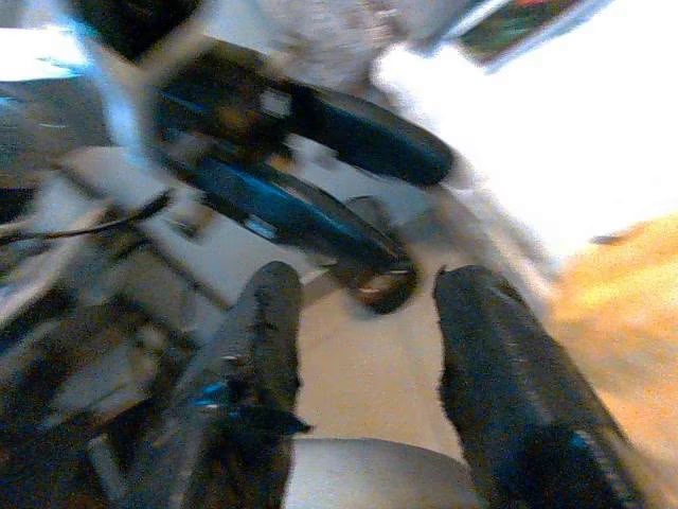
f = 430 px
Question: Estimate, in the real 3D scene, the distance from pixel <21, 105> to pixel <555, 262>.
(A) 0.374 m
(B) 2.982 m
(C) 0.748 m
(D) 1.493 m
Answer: A

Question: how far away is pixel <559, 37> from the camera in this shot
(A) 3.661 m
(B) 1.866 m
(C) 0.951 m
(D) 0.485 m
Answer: D

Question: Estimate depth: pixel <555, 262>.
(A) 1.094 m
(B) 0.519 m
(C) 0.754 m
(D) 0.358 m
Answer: D

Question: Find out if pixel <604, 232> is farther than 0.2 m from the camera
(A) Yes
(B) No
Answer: A

